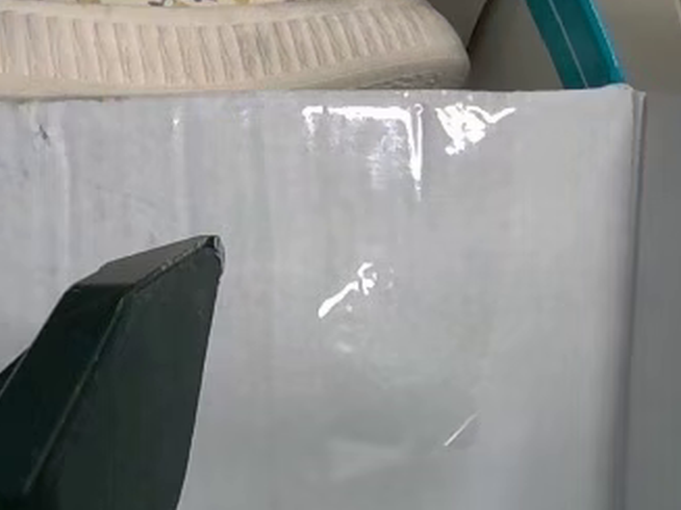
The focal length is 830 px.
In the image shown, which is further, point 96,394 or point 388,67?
point 388,67

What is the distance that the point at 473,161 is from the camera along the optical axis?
165 millimetres

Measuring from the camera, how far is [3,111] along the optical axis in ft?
0.499

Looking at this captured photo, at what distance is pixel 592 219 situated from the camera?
0.167m

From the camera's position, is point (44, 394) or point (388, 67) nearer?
point (44, 394)

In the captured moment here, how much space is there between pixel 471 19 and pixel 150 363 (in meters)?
0.191

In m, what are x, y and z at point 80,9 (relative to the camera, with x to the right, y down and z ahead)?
(-0.055, -0.053, 0.179)

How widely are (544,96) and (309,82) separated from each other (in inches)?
2.12

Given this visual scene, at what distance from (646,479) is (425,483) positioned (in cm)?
4.7

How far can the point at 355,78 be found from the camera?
0.193 m

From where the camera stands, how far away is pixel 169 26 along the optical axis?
0.184 m

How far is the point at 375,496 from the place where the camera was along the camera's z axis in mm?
164

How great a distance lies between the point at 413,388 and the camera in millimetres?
162

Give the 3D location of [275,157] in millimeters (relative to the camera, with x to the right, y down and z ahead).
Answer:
(-13, -19, 165)

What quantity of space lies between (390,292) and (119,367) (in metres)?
0.092

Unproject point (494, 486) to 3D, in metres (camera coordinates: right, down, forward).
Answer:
(0.032, 0.048, 0.169)

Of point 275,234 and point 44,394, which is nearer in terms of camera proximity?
point 44,394

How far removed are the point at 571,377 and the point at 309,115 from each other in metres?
0.077

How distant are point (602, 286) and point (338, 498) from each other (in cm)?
6.9

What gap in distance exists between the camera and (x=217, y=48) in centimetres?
18.5

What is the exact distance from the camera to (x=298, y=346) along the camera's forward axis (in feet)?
0.513
